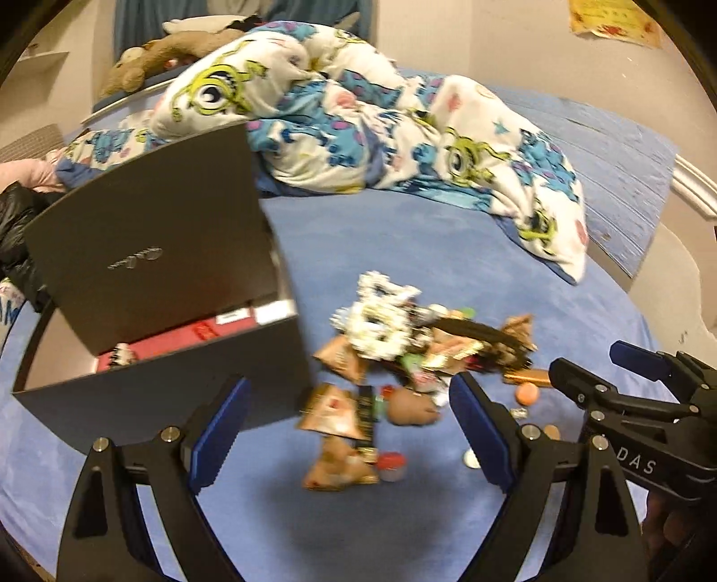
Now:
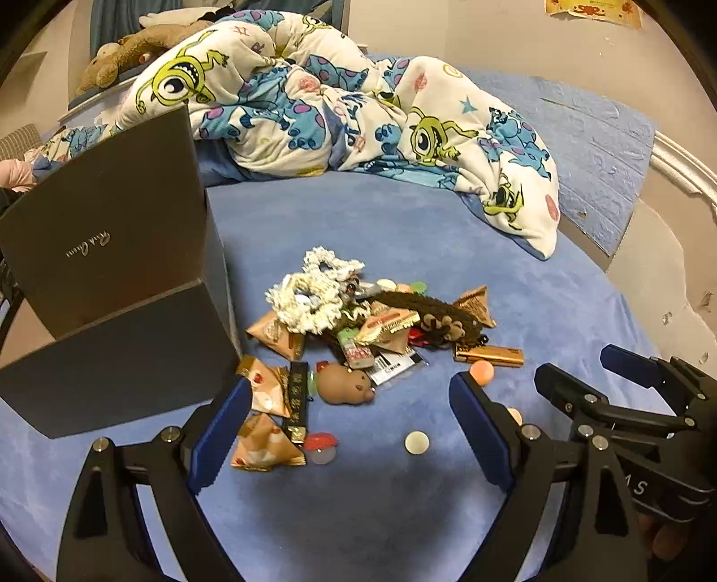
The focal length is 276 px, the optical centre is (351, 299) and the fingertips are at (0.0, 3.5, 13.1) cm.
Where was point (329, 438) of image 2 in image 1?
[399, 457]
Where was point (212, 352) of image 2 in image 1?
[286, 380]
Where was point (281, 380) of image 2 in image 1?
[354, 405]
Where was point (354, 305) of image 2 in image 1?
[416, 331]
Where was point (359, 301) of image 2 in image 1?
[419, 327]
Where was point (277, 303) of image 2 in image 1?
[348, 330]
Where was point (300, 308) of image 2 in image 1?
[371, 335]
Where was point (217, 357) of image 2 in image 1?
[290, 384]
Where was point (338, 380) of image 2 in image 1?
[407, 403]
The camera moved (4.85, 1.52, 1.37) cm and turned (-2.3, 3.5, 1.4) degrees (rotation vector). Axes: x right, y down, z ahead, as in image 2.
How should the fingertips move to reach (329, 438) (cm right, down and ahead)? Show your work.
Match in image 1: (399, 457)
Lens distortion: too large to triangulate
Depth by eye: about 19.4 cm
Right of the camera: about -1.7 cm
Down from the camera: about 10.8 cm
From the fingertips = (right, down, depth) - fingertips = (-1.7, 10.8, 19.4) - (0.0, 3.5, 13.1) = (-1.7, 7.3, 6.3) cm
Between the fingers? no
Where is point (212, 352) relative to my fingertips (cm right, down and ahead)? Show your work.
Match in image 1: (286, 380)
Lens distortion: too large to triangulate
Depth by eye: about 18.7 cm
Right of the camera: about -10.5 cm
Down from the camera: about 4.0 cm
From the fingertips = (right, down, depth) - fingertips = (-10.5, 4.0, 18.7) - (0.0, 3.5, 13.1) = (-10.5, 0.5, 5.6) cm
Between the fingers? no
